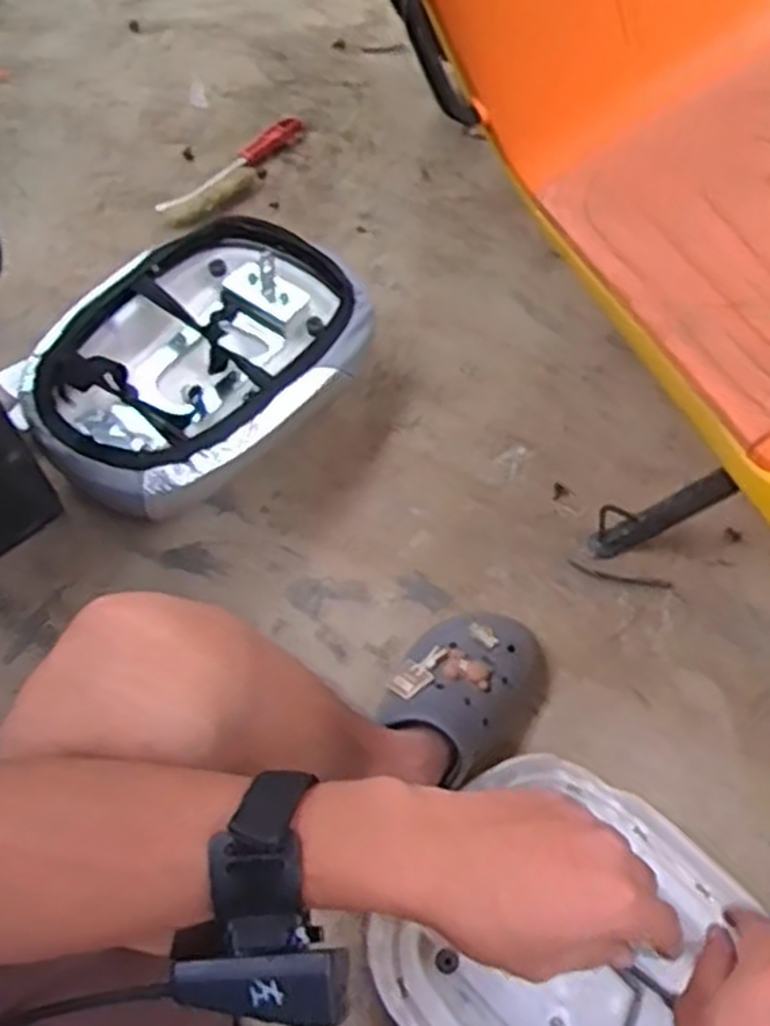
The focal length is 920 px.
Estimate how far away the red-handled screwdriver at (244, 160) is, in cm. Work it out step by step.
Opposite edges: (158, 212), (303, 122)
True size across the view ≈ 21.8 cm
Size in pixels = sqrt((303 - 158)^2 + (212 - 122)^2) = 171 px
Distance from the camera = focal length * true size / size in pixels = 920 * 21.8 / 171 = 117.3 cm
